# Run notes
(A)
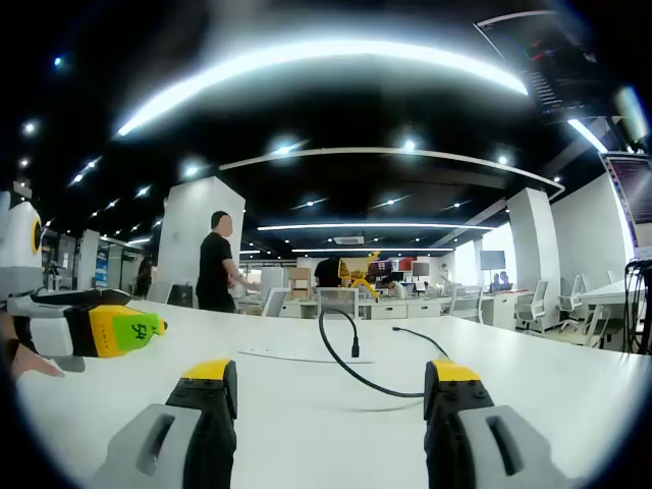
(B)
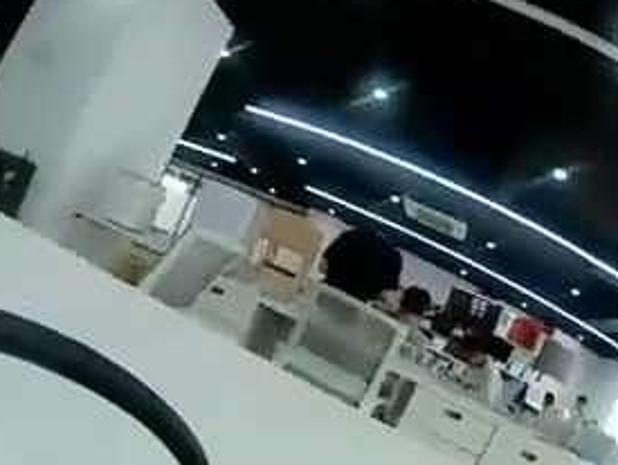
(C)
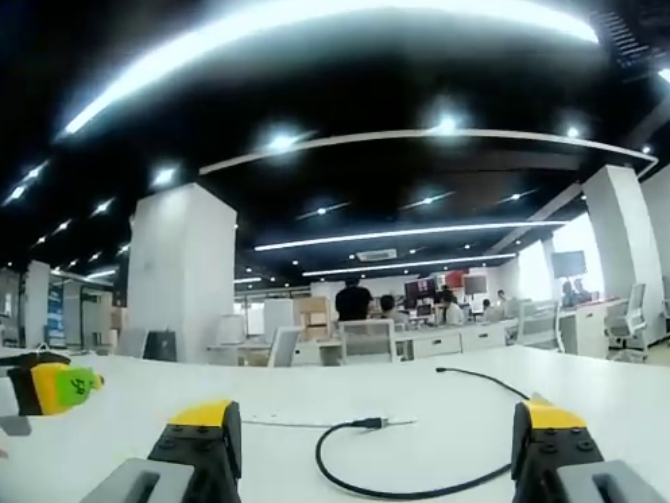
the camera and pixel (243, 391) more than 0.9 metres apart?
No
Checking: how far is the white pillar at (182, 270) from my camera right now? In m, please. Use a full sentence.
The camera is separated from the white pillar at (182, 270) by 2.64 metres.
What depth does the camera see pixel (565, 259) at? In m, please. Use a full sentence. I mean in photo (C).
The estimated depth of pixel (565, 259) from the camera is 3.07 metres.
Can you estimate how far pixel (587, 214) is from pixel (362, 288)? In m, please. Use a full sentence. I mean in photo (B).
The distance of pixel (362, 288) from pixel (587, 214) is about 3.04 metres.
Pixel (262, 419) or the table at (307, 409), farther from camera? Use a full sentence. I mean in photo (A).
Ranking pixel (262, 419) and the table at (307, 409) by depth, the farther comes out as the table at (307, 409).
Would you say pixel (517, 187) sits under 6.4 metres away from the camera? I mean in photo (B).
Yes
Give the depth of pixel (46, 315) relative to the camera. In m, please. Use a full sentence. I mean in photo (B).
Looking through the camera, pixel (46, 315) is about 0.41 metres away.
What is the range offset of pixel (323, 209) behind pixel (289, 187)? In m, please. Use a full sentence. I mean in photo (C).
How much farther pixel (323, 209) is than pixel (289, 187) from the camera: 0.64 metres.
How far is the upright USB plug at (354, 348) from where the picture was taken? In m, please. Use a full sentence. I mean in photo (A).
The upright USB plug at (354, 348) lies at roughly 0.43 metres from the camera.
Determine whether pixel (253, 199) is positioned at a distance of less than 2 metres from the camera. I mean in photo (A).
No
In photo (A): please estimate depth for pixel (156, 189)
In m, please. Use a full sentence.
Pixel (156, 189) appears at a camera distance of 3.20 metres.
